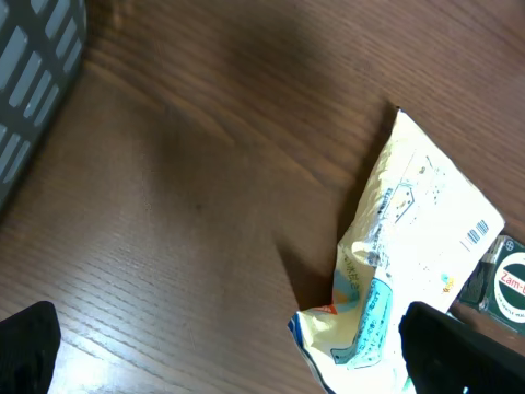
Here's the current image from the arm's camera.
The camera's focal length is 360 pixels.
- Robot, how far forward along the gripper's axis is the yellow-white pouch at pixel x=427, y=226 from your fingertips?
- 0.145 meters along the approach axis.
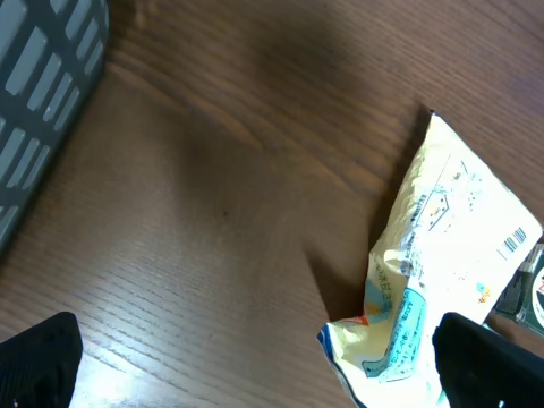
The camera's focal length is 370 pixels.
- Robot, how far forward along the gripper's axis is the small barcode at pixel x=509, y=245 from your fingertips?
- 0.153 meters along the approach axis.
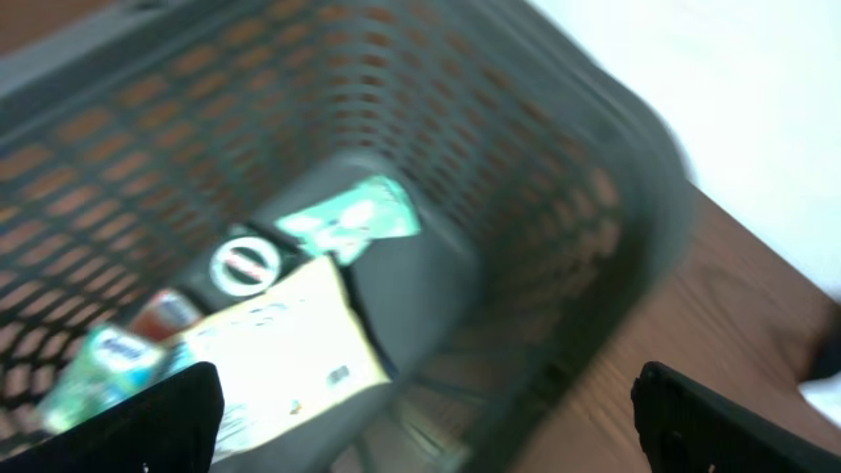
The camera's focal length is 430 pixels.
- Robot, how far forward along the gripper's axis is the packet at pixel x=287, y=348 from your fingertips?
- 0.217 meters along the approach axis.
